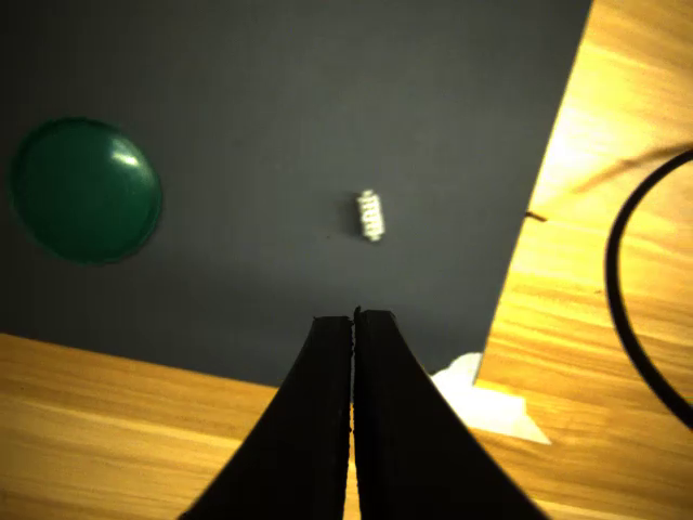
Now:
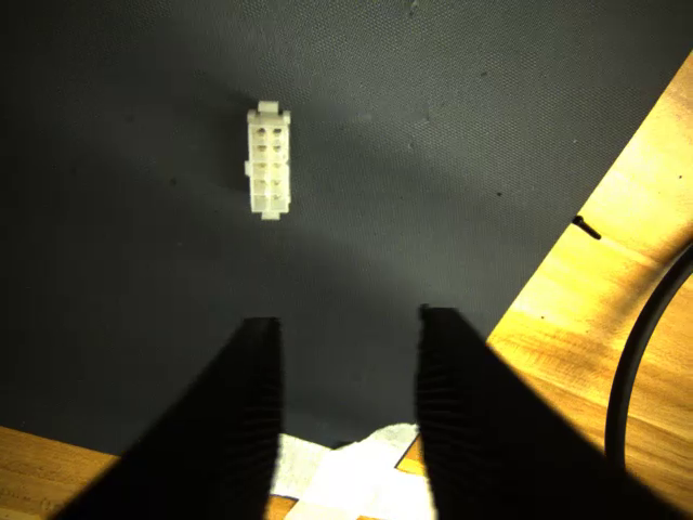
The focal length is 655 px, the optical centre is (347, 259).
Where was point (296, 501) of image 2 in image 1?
hidden
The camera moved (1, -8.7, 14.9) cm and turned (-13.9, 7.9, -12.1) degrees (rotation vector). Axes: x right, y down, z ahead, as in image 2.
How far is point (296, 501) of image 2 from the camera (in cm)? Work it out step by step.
Same point in image 1: hidden, so can't triangulate
Estimated depth ≈ 23.3 cm
